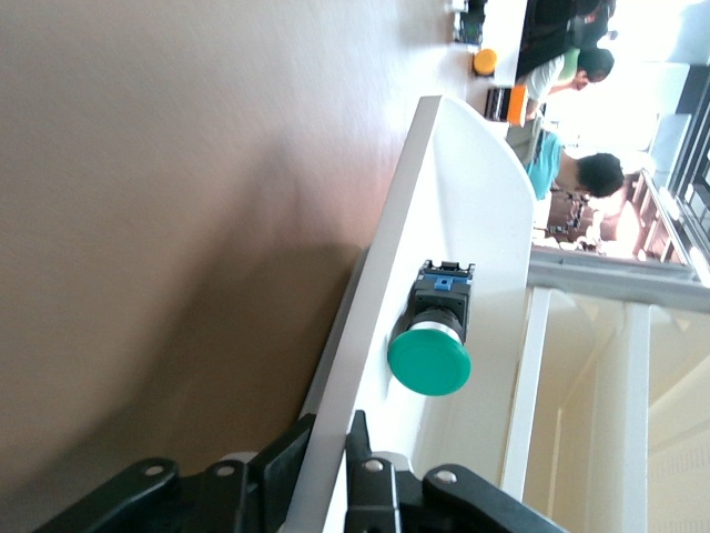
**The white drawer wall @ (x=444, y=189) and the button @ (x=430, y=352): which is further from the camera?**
white drawer wall

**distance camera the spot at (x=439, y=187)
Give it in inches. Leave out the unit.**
10.6

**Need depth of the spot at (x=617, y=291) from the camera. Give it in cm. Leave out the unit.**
32.5

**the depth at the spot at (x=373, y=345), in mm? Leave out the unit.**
159

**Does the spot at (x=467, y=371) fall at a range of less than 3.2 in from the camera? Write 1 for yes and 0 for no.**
0

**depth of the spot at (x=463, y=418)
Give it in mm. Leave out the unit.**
295

